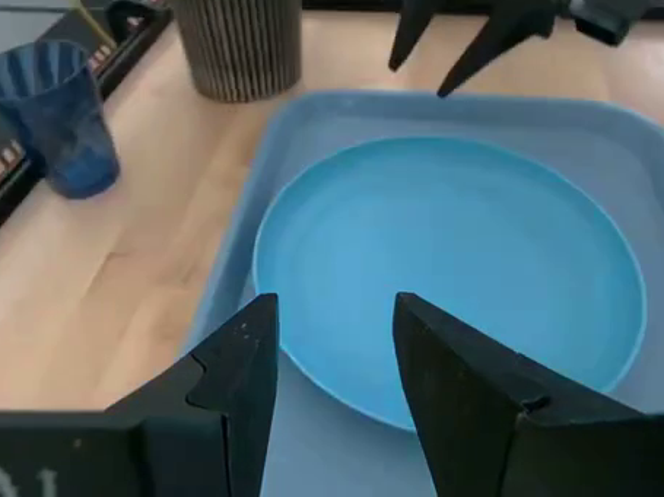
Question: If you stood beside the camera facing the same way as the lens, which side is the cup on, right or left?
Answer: left

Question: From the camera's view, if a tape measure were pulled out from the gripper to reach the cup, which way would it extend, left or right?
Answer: left

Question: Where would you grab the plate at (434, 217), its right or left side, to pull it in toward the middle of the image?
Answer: left

